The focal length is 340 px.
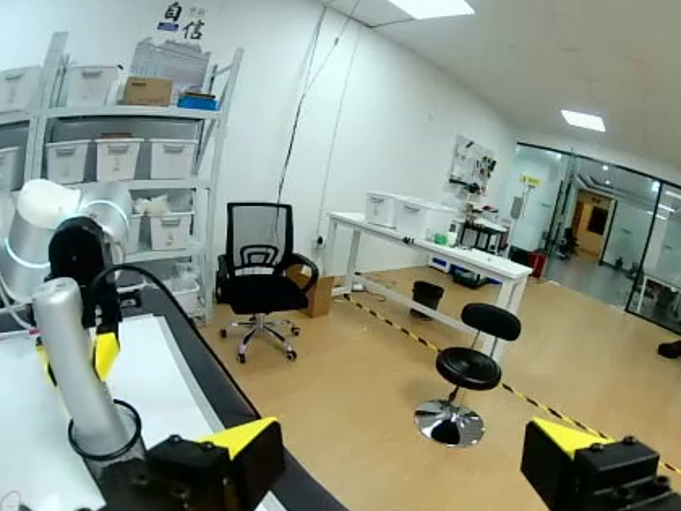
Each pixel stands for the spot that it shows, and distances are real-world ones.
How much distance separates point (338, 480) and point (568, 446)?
136.1 centimetres

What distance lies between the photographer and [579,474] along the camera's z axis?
5.3 centimetres

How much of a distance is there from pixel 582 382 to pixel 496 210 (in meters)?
3.64

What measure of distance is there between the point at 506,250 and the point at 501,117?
7.366 feet

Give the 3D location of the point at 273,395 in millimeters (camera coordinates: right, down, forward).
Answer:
(-365, 699, 1630)

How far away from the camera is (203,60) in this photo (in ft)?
6.67

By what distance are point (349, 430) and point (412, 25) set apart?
3396 mm

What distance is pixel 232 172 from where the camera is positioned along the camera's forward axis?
2.46 metres

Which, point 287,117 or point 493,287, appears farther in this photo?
point 493,287

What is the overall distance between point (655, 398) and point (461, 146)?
3.78m

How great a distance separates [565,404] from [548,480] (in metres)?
2.29

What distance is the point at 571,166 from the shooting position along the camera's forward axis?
15.024 feet

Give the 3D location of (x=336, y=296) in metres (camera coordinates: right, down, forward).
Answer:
(-0.038, 0.364, 3.079)

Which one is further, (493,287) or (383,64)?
(493,287)

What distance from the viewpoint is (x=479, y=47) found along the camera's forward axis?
285.9 centimetres

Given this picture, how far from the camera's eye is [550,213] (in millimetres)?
4814

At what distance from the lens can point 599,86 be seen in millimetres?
2581

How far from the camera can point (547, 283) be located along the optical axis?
15.858ft

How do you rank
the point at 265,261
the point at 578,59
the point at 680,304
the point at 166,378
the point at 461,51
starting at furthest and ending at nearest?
the point at 680,304 → the point at 461,51 → the point at 578,59 → the point at 265,261 → the point at 166,378

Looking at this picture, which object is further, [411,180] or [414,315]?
[411,180]

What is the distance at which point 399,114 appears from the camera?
3416mm

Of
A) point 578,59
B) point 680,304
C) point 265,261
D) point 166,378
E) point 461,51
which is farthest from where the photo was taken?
point 680,304

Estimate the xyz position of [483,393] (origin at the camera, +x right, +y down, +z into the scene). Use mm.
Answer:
(856, 826, 1807)
